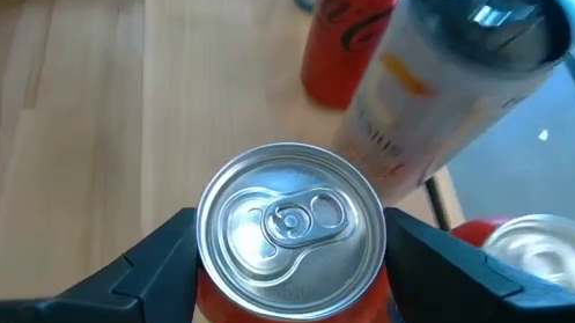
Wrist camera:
Input: Report the depth difference of the surface at (72, 210) with respect to the orange can at pixel (293, 254).
A) 0.337 metres B) 0.627 metres C) 0.181 metres D) 1.169 metres
Output: C
Input: Estimate the real-world distance between the surface at (557, 288) and the pale can at pixel (441, 66).
A) 0.078 metres B) 0.156 metres
Output: A
Input: Not the pixel distance, the real one: how far is the orange can at pixel (293, 254) from the surface at (547, 0)?
A) 0.079 metres B) 0.177 metres C) 0.118 metres
Output: C
Input: Straight-line distance, the surface at (181, 136) to the surface at (432, 295)?
A) 0.221 metres B) 0.130 metres
Output: A
Input: In the actual world, the surface at (432, 193) is how far from the surface at (58, 43)?
A) 0.355 metres B) 0.201 metres
Output: A
Input: How much distance separates the camera from the surface at (181, 136)?
A) 0.372 metres B) 0.732 metres C) 0.265 metres D) 0.522 metres
Output: C
Input: What's the distance to the pale can at pixel (441, 66) from the camera position?
A) 0.210 metres B) 0.123 metres C) 0.072 metres
Output: B
Input: Camera-wise, the surface at (432, 193) or the surface at (557, 288), which is closer?
A) the surface at (557, 288) B) the surface at (432, 193)
Output: A
